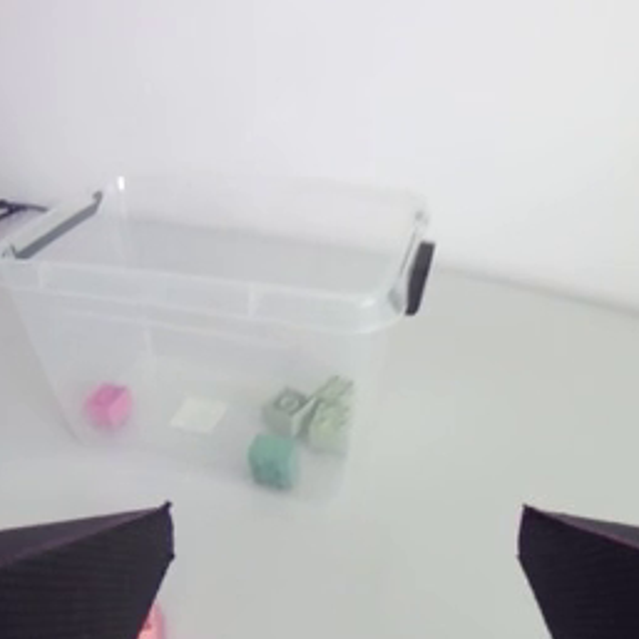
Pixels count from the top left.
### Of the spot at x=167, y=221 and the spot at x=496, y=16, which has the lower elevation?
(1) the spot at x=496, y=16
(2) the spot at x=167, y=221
2

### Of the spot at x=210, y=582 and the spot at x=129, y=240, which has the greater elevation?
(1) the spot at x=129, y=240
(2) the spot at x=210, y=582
1

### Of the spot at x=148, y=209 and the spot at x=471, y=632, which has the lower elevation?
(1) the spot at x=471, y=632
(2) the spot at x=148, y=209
1

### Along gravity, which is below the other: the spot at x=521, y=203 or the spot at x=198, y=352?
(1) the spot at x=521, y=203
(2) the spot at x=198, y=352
1

